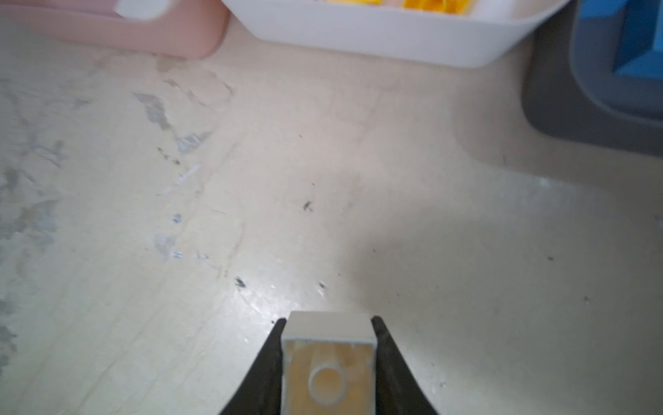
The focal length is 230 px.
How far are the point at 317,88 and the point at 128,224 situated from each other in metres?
0.164

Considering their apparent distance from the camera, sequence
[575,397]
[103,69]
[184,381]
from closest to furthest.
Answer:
[575,397]
[184,381]
[103,69]

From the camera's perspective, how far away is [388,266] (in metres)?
0.140

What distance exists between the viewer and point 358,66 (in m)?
0.152

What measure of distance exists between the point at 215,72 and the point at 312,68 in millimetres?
71

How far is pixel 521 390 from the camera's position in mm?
125

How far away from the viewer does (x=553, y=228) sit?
0.128 meters

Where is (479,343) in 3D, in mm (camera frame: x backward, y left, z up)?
(-129, -84, -72)

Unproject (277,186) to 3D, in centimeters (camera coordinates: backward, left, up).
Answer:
(-15.4, 3.3, 1.2)

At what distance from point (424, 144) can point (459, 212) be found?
43 millimetres

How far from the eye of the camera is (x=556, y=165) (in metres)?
0.130

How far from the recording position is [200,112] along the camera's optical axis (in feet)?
0.550

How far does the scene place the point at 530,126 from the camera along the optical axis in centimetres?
13.3

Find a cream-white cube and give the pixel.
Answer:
(329, 374)

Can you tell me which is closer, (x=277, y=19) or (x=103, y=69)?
(x=277, y=19)

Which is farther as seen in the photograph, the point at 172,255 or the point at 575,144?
the point at 172,255

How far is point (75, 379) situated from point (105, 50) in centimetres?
23.4

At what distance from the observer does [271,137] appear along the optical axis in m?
0.158
